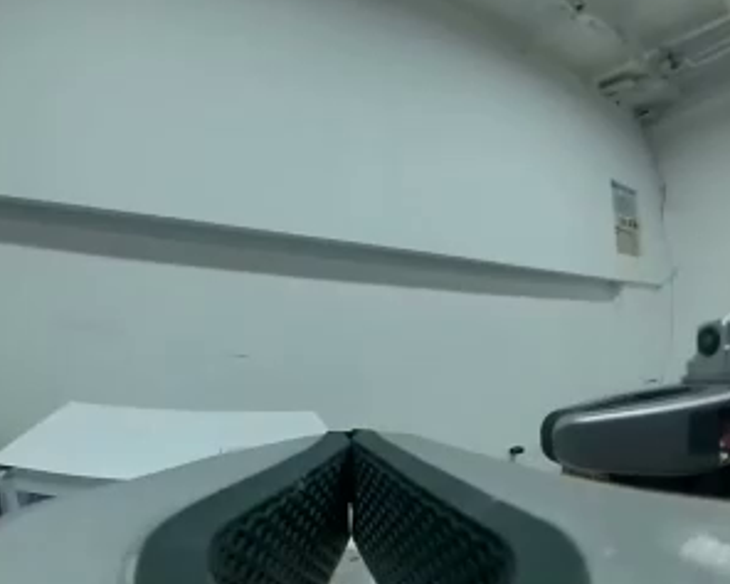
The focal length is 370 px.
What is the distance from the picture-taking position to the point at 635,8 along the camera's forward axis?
1895mm

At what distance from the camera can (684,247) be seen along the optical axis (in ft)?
8.823

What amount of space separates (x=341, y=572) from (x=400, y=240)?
1.390 m

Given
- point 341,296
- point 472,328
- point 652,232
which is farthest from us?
point 652,232

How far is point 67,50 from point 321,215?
4.125ft

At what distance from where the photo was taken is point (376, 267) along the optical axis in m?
1.733

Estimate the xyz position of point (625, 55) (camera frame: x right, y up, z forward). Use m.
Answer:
(1.968, 1.714, 2.127)

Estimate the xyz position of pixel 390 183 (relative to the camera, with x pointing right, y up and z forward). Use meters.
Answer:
(0.118, 0.490, 1.631)

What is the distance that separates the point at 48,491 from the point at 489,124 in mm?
2254

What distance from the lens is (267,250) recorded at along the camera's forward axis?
152.7 cm

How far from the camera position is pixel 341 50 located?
1.544 metres

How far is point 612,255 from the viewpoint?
2.424 m

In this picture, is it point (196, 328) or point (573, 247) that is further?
point (573, 247)

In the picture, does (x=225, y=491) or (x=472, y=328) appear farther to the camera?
(x=472, y=328)

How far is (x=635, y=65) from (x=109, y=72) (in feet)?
10.935

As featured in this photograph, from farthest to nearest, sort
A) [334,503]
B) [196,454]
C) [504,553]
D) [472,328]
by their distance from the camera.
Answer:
[472,328], [196,454], [334,503], [504,553]

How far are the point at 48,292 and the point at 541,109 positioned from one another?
2843mm

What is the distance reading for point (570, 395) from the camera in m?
2.307

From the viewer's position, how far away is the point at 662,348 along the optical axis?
289.2 centimetres

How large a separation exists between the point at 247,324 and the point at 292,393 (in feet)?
1.149

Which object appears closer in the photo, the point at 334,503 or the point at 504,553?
the point at 504,553

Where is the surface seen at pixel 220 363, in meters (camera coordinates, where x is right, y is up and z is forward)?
(-0.576, -0.295, 1.442)

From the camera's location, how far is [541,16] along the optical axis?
6.506 ft
